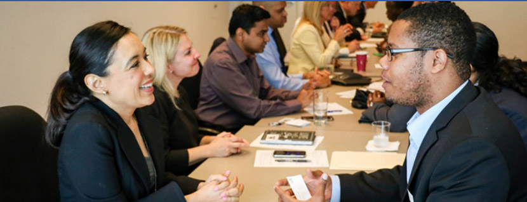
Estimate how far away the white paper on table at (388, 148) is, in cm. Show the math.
Endpoints: (365, 145), (399, 147)
Physical span ≈ 15.9 cm
Apparent span = √((399 - 365)² + (147 - 145)²) = 34 px
Focal length ≈ 490 px
Depth = focal length × physical span / apparent span = 490 × 15.9 / 34 = 229.1 cm
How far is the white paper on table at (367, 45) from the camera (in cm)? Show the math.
Endpoints: (359, 45), (376, 43)
Physical span ≈ 21.3 cm
Apparent span = √((376 - 359)² + (45 - 43)²) = 17 px
Depth = focal length × physical span / apparent span = 490 × 21.3 / 17 = 613.9 cm
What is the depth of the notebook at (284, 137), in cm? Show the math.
Endpoints: (261, 137), (315, 139)
Physical span ≈ 26.6 cm
Apparent span = √((315 - 261)² + (139 - 137)²) = 54 px
Depth = focal length × physical span / apparent span = 490 × 26.6 / 54 = 241.4 cm
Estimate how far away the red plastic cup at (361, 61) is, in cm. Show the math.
Endpoints: (361, 51), (361, 72)
Physical span ≈ 19.3 cm
Apparent span = 72 - 51 = 21 px
Depth = focal length × physical span / apparent span = 490 × 19.3 / 21 = 450.3 cm
